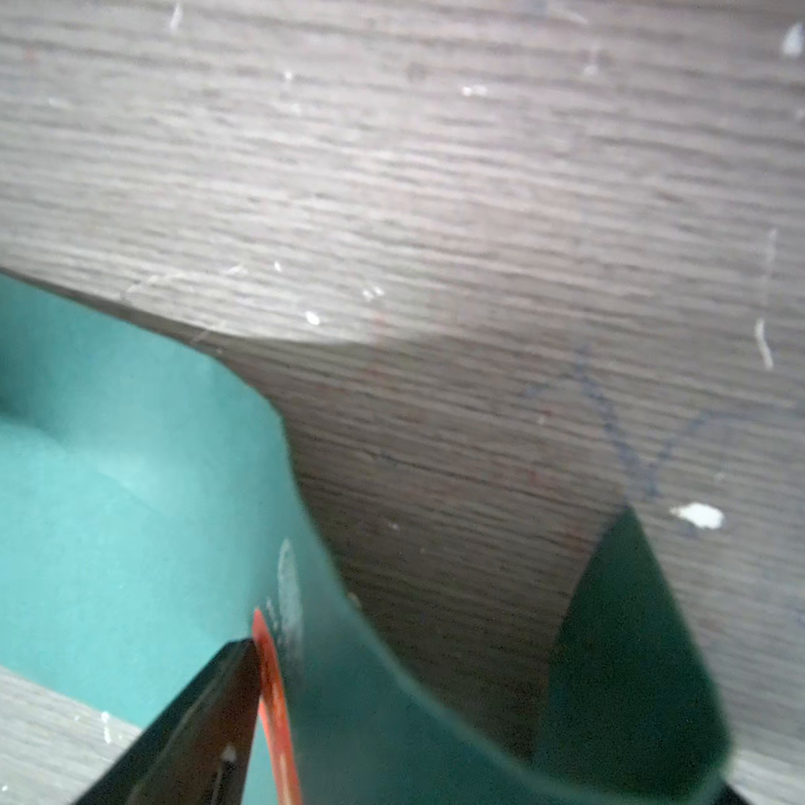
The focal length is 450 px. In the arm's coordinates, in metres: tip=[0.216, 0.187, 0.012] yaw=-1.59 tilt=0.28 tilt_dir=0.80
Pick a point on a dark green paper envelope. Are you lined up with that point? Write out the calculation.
Dark green paper envelope: pixel (135, 524)
Going straight down, the gripper lands at: (430, 642)
Error right in the image ≈ -0.068 m
Error up in the image ≈ 0.021 m
Image right, in the arm's axes = (cos(yaw), sin(yaw)) = (cos(-1.59), sin(-1.59)) = (-0.019, -1.000)
Image up, in the arm's axes = (-sin(yaw), cos(yaw)) = (1.000, -0.019)
Move = error right × image right + error up × image up = -0.068 × (-0.019, -1.000) + 0.021 × (1.000, -0.019) = (0.022, 0.068) m
New position = tip + move = (0.216, 0.187) + (0.022, 0.068) = (0.238, 0.255) m
Length of the move = √(0.022² + 0.068²) = 0.071 m
Lined up (within 0.02 m)? 0.071 ≥ 0.02, so no
